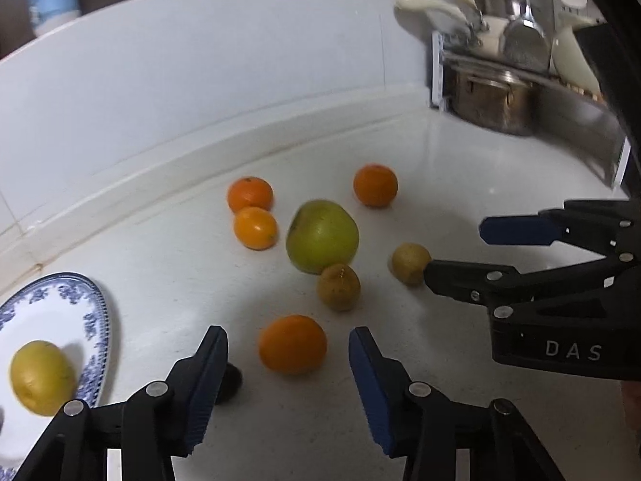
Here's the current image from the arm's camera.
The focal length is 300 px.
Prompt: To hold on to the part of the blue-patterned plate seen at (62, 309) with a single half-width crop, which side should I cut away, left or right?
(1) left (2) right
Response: 2

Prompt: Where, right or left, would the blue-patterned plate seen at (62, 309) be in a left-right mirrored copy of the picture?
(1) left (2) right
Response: 2

